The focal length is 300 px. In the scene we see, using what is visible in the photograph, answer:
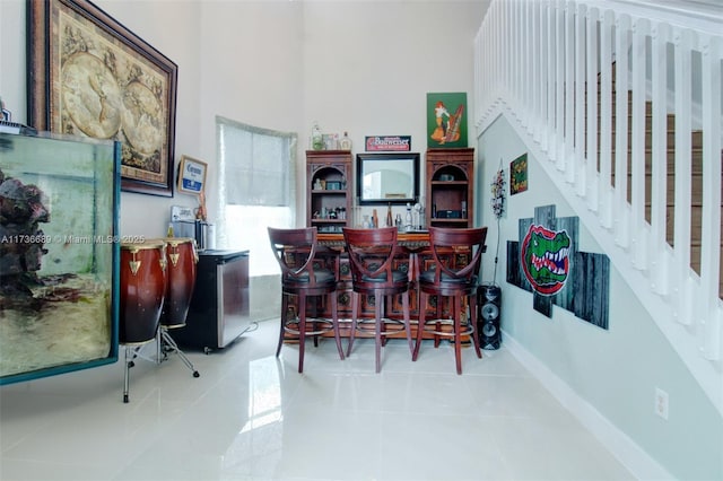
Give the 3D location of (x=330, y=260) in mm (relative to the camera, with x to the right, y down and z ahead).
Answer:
(-289, 184, 2756)

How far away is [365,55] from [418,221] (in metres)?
2.28

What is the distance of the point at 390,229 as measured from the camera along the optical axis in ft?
7.06

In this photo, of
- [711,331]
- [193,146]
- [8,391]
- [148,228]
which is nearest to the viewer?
[711,331]

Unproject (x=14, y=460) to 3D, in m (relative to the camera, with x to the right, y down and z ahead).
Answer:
(-1.60, 1.01, 1.36)

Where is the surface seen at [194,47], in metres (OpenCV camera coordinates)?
(-1.71, -1.97, 3.03)

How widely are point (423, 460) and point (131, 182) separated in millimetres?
2725

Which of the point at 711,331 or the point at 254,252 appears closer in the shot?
the point at 711,331

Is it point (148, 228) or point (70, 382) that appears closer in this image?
point (70, 382)

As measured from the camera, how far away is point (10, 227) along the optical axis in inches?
60.3

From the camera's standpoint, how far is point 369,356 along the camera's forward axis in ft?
8.30

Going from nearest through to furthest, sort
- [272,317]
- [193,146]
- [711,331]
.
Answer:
[711,331], [193,146], [272,317]

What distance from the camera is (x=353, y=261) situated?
2299mm

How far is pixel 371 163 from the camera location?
3.83 m

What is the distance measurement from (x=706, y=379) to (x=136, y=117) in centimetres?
365

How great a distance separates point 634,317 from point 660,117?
86cm

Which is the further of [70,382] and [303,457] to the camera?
[70,382]

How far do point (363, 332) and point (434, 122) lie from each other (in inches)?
108

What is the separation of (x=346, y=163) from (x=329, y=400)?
2638mm

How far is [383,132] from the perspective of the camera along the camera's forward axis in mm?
3867

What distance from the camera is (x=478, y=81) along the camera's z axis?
3.58 metres

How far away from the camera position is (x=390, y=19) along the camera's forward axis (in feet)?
12.6

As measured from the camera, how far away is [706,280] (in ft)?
3.48
